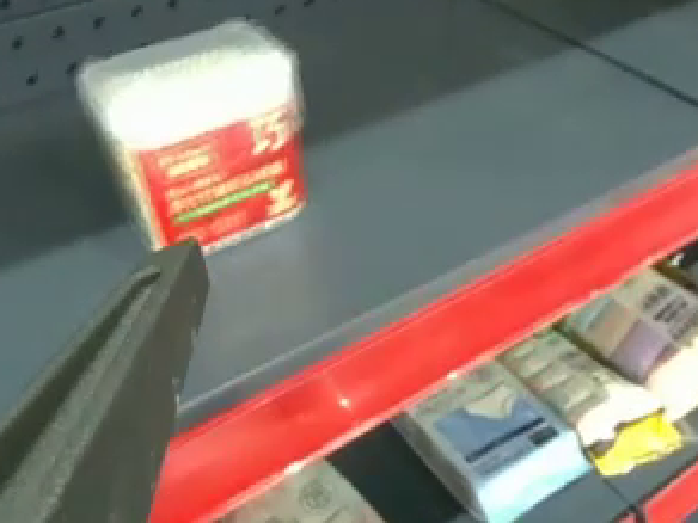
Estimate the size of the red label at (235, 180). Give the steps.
Real span: about 7.7 cm
Edge pixels: (147, 209), (299, 160)
Apparent span = sqrt((299 - 147)^2 + (209 - 160)^2) = 160 px
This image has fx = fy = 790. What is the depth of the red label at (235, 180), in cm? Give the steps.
Distance from the camera = focal length * real span / apparent span = 790 * 7.7 / 160 = 38.0 cm
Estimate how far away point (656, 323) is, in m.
0.861
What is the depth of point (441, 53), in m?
0.572
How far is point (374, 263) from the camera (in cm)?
39.2
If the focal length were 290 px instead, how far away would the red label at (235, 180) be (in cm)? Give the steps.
Distance from the camera = focal length * real span / apparent span = 290 * 7.7 / 160 = 14.0 cm
